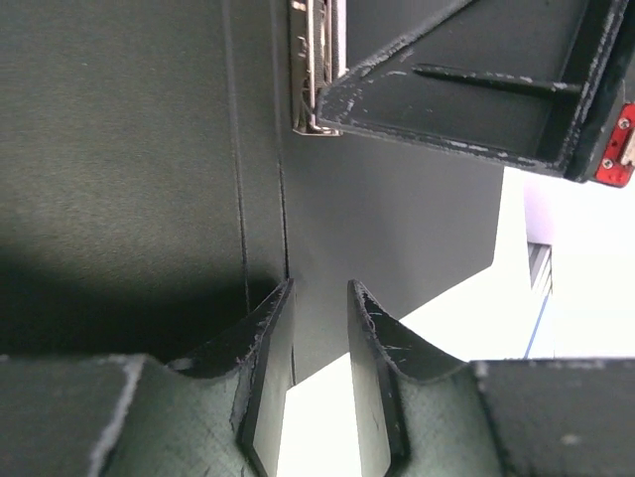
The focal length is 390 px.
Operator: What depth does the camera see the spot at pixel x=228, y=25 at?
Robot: Around 4.8 inches.
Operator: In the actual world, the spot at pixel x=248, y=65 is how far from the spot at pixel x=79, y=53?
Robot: Close to 2.1 inches.
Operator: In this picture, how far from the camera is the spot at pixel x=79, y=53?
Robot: It's 3.7 inches away.
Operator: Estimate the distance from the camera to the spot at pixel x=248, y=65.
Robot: Close to 5.2 inches.
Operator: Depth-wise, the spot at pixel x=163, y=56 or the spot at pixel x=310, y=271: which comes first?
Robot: The spot at pixel x=163, y=56.
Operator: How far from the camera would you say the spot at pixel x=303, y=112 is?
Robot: That's 5.9 inches.
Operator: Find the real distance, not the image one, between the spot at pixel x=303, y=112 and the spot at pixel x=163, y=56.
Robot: My estimate is 2.2 inches.
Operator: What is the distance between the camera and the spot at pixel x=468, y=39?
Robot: It's about 4.5 inches away.
